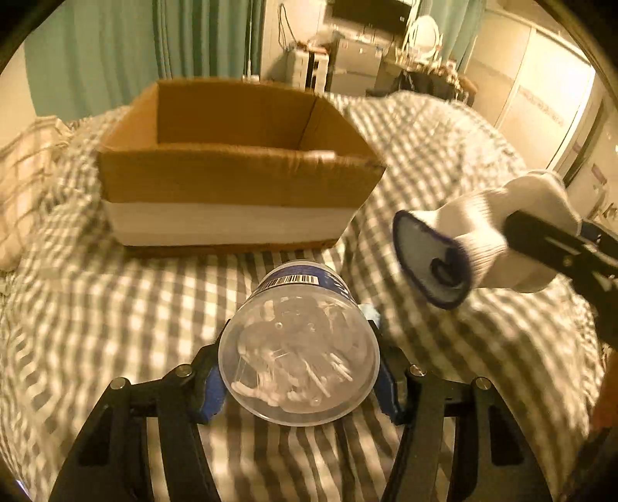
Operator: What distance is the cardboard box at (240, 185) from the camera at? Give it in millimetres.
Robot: around 145 millimetres
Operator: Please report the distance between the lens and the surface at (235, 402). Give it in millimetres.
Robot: around 122 millimetres
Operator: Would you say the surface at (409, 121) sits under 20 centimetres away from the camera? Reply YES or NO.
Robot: NO
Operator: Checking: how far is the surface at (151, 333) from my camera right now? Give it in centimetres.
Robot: around 12.4 centimetres
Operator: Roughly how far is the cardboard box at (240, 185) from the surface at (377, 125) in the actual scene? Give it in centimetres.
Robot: around 29.8 centimetres
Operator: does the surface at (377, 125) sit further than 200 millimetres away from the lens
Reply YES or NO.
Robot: YES
